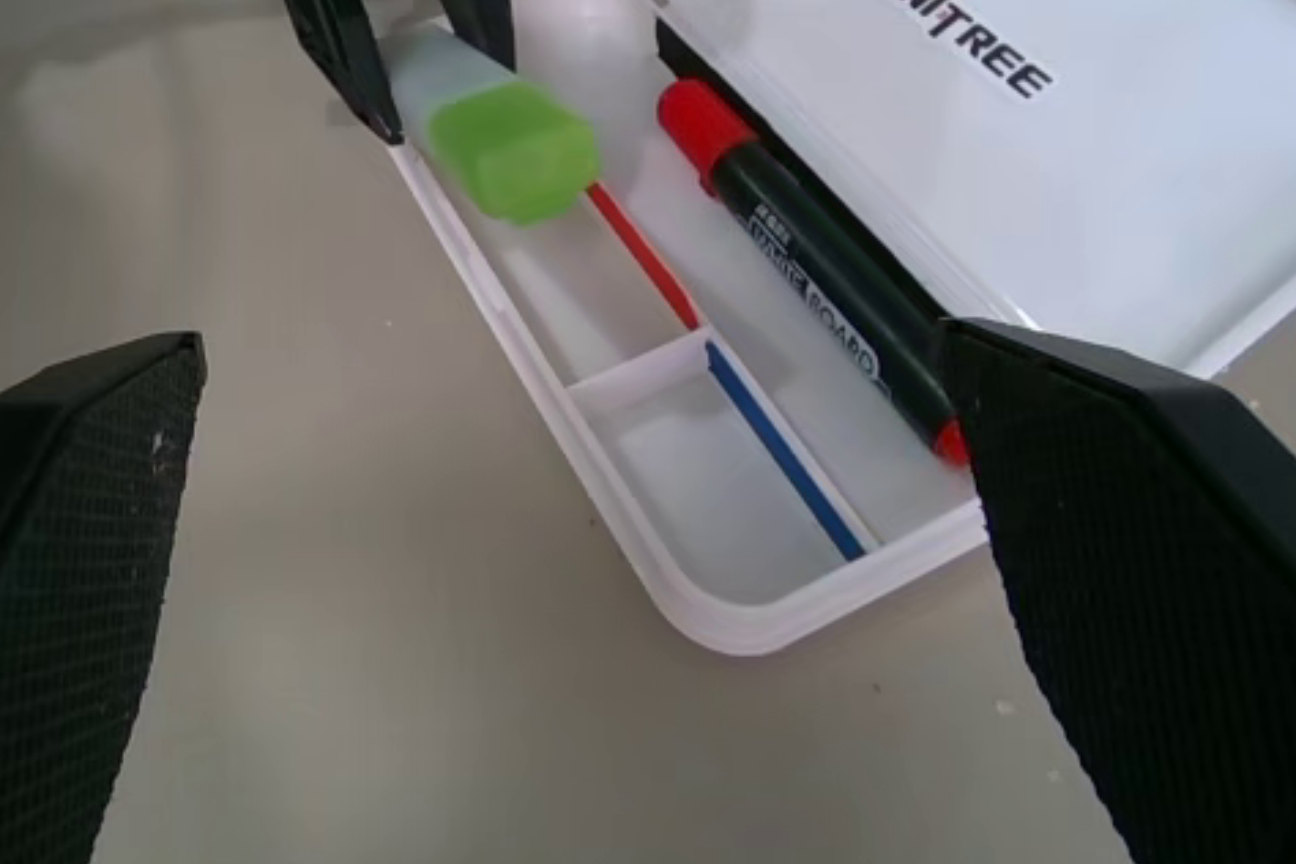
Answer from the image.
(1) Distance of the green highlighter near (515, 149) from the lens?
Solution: The green highlighter near (515, 149) lies at roughly 237 mm from the camera.
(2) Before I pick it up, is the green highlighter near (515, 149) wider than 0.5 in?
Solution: yes
